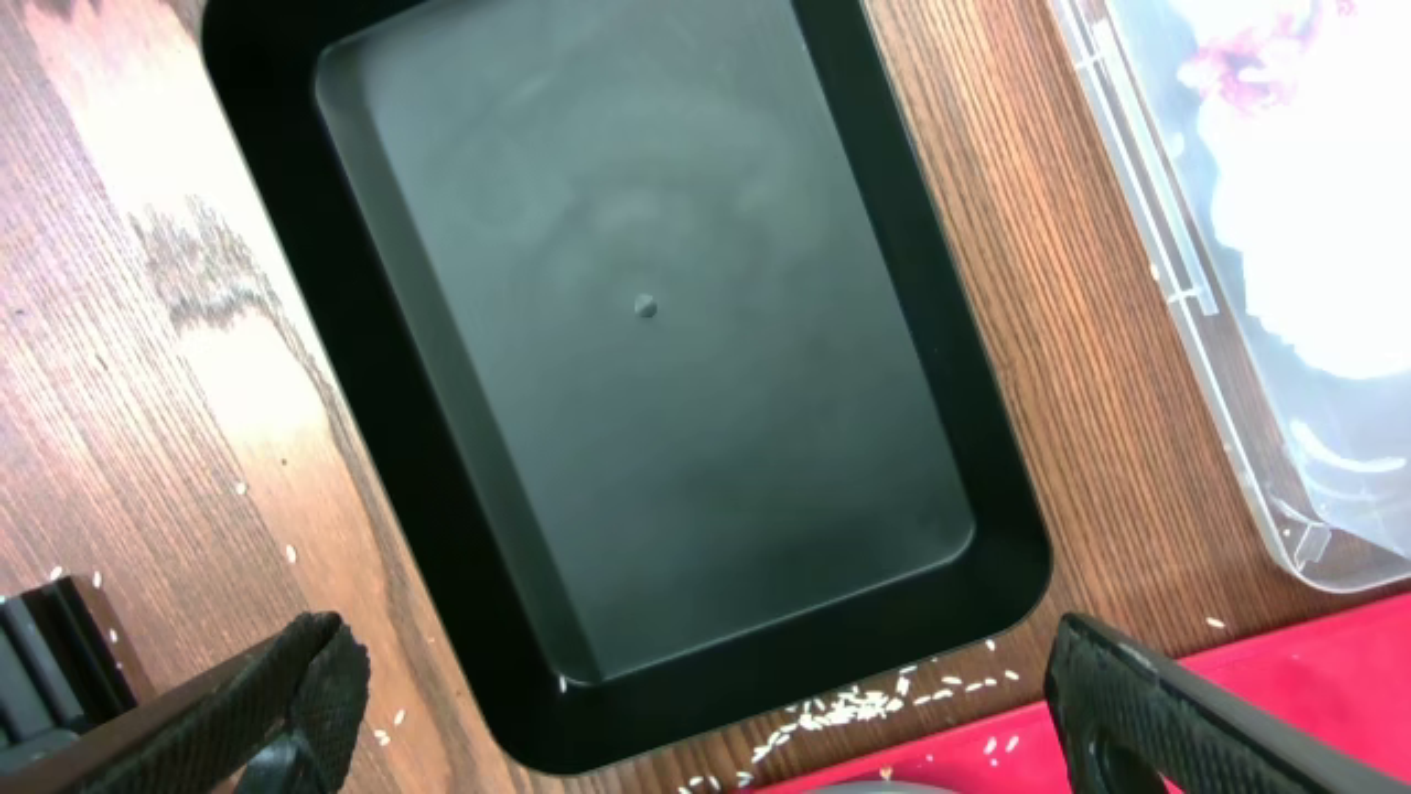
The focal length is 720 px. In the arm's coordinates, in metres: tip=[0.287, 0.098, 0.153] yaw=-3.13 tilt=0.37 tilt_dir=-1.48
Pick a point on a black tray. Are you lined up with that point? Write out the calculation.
Black tray: pixel (596, 190)
Going straight down, the gripper lands at: (719, 453)
Offset right in the image ≈ -0.044 m
Offset up in the image ≈ 0.093 m
Image right, in the arm's axes = (cos(yaw), sin(yaw)) = (cos(-3.13), sin(-3.13)) = (-1.000, -0.012)
Image up, in the arm's axes = (-sin(yaw), cos(yaw)) = (0.012, -1.000)
Move = offset right * image right + offset up * image up = -0.044 * (-1.000, -0.012) + 0.093 * (0.012, -1.000) = (0.045, -0.092) m
Goal = tip + move = (0.287, 0.098) + (0.045, -0.092) = (0.332, 0.006) m
Length of the move = sqrt(0.045^2 + (-0.092)^2) = 0.102 m
Lined up (within 0.02 m)? 0.102 >= 0.02, so no
